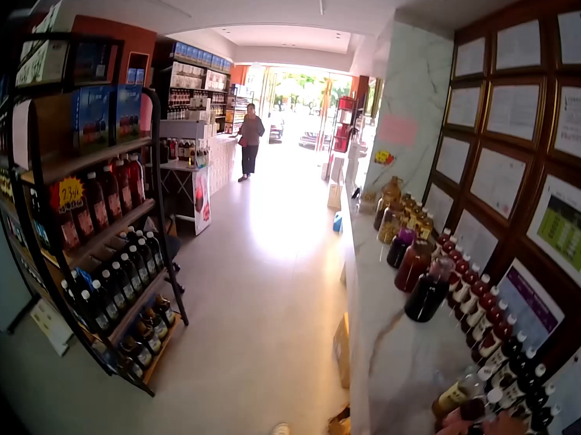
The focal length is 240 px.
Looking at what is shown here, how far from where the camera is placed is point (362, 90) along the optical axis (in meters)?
3.631

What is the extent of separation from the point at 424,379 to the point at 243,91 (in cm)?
565.9

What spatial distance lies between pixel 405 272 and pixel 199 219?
7.201 ft

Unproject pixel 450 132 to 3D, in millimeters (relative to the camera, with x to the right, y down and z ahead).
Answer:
(1046, -566, 1250)

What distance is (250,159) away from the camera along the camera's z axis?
4.247 metres

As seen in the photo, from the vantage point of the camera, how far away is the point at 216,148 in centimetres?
339.6

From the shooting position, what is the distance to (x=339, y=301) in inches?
86.78

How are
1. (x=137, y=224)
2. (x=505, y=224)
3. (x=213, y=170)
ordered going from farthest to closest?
(x=213, y=170)
(x=137, y=224)
(x=505, y=224)

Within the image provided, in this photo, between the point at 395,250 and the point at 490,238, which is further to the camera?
the point at 395,250

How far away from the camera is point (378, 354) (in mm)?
688

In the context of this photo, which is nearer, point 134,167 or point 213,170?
point 134,167

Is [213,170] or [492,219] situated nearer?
[492,219]

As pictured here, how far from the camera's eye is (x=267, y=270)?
2179 mm

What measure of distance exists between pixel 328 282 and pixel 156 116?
198.9 centimetres

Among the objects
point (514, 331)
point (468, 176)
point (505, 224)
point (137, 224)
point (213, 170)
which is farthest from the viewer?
point (213, 170)

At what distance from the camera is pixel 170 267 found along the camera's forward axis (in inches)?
51.03

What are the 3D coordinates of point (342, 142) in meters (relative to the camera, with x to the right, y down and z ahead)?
(0.921, -1.369, 4.107)

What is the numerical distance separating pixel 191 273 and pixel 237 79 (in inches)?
165.15

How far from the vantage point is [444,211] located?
132.1 centimetres

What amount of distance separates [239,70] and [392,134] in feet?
13.860

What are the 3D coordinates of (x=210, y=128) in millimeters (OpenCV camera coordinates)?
(-1143, -1215, 3029)

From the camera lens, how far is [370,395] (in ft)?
1.795

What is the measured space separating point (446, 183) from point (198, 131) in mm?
2185
